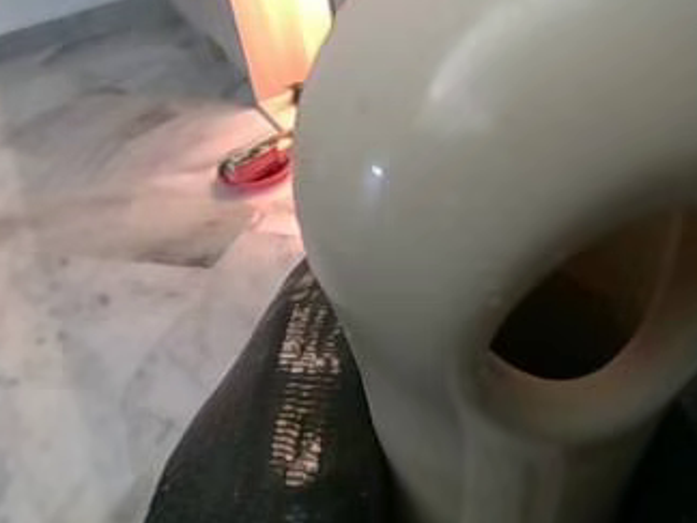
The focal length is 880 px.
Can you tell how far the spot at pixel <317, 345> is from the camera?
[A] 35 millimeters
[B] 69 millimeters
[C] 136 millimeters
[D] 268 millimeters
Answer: B
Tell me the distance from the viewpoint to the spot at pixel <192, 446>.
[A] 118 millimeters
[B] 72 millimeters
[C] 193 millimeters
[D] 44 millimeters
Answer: B
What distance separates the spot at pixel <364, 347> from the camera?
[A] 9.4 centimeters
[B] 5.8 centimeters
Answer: B
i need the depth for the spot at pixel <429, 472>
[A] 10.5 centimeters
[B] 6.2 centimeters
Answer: B
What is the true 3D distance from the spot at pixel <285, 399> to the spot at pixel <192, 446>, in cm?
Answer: 1.0 centimeters.
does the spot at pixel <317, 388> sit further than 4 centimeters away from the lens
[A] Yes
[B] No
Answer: A
